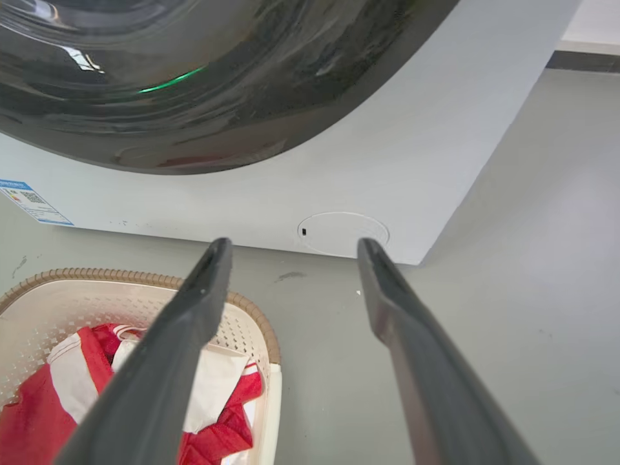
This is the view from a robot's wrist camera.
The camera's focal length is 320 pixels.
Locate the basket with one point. 72,304
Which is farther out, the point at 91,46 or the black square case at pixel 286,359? Not in view
